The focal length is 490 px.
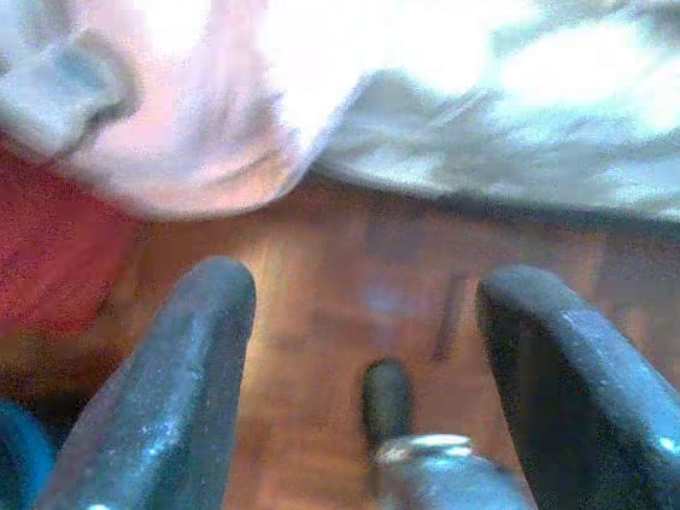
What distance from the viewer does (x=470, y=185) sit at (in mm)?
440

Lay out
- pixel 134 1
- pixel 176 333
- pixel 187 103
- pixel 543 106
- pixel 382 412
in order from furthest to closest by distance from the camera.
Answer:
pixel 382 412 → pixel 543 106 → pixel 187 103 → pixel 134 1 → pixel 176 333

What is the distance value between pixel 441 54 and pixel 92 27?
6.91 inches

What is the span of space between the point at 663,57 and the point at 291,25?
19.8 cm

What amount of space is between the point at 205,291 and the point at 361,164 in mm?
357

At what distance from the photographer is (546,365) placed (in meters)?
0.073

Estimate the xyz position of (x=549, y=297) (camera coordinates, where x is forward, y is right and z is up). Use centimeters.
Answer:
(8.1, 3.4, -0.7)

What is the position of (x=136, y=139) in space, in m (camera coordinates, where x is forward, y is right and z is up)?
(0.281, -0.118, 0.067)

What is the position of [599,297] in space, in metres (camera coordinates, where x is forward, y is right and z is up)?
(0.669, 0.352, -0.057)

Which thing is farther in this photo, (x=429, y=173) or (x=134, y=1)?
(x=429, y=173)

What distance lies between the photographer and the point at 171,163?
0.994 feet

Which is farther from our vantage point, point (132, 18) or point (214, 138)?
point (214, 138)

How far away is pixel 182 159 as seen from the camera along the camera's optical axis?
11.76 inches

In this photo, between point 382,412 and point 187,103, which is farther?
point 382,412

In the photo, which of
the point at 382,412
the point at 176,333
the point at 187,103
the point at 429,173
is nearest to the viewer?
the point at 176,333

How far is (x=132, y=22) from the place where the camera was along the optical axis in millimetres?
221

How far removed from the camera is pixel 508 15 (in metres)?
0.251

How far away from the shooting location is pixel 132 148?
0.288 m

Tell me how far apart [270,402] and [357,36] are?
52.3 centimetres

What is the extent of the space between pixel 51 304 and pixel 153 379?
525 millimetres

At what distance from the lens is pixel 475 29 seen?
25.5 centimetres

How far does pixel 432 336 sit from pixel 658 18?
46.7 cm

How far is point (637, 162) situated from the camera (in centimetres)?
34.7
